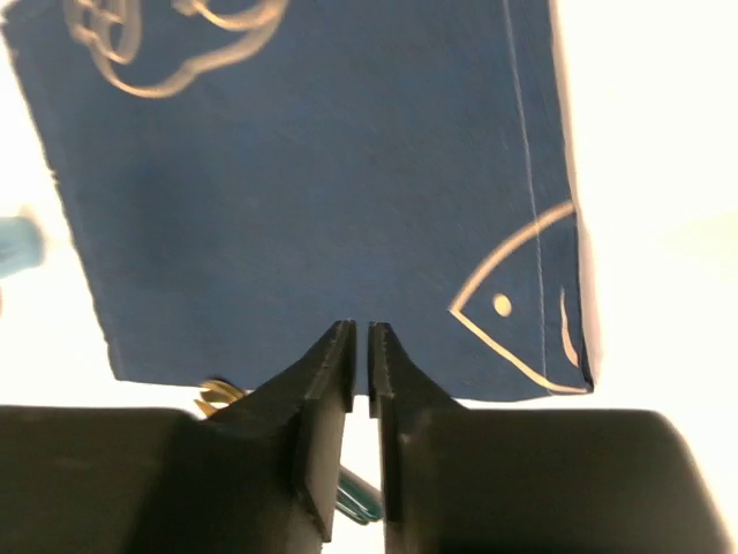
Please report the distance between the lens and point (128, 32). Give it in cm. Looks like 34.4 centimetres.
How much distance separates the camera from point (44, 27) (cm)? 39.2 centimetres or so.
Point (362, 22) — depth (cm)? Its depth is about 25.1 centimetres.
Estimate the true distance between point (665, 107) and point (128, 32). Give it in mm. Straight line: 368 millimetres.
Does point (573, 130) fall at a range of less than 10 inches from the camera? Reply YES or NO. YES
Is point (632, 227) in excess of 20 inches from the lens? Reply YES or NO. NO
